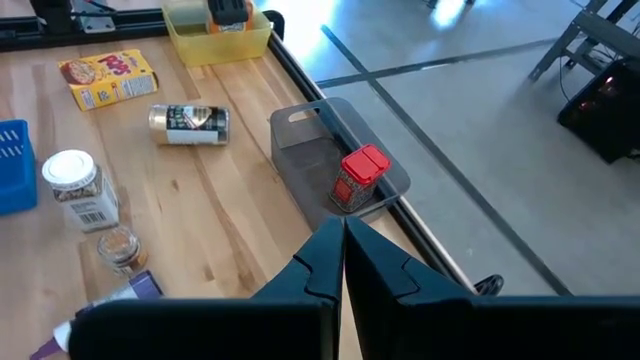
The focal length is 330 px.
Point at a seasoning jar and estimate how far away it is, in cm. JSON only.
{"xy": [81, 185], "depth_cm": 33.4}
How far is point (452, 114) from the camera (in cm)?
213.2
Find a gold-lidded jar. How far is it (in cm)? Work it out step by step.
Location: (183, 124)
Edge pixels: (149, 124), (229, 126)
Size in the image = √((229 - 149)² + (126 - 124)²) = 80 px
True size ≈ 11.1 cm
Depth = focal length · true size / size in the image = 330 · 11.1 / 80 = 45.8 cm
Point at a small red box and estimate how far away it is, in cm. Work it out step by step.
Location: (365, 164)
Edge pixels: (339, 205), (375, 148)
Size in the image = √((375 - 339)² + (205 - 148)²) = 67 px
True size ≈ 9.8 cm
Depth = focal length · true size / size in the image = 330 · 9.8 / 67 = 48.3 cm
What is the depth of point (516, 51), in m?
2.852
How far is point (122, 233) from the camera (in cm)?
35.2
